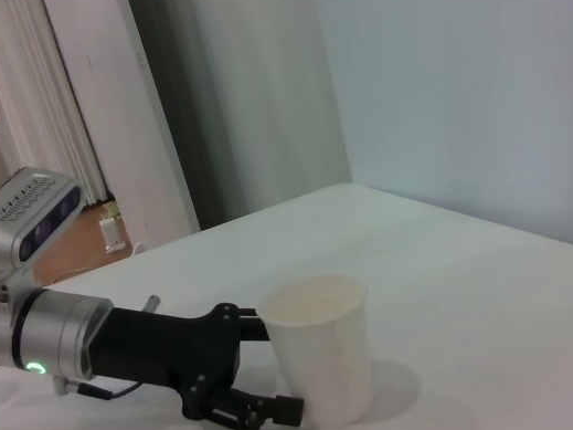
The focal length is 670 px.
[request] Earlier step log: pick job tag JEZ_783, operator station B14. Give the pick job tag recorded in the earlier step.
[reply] JEZ_783
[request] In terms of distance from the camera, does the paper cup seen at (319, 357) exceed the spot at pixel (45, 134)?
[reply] No.
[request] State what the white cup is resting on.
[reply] a white tabletop
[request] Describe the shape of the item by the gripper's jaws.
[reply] It is a round, tapered shape that is wider at the top than at the bottom.
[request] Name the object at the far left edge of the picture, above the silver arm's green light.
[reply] a silver camera
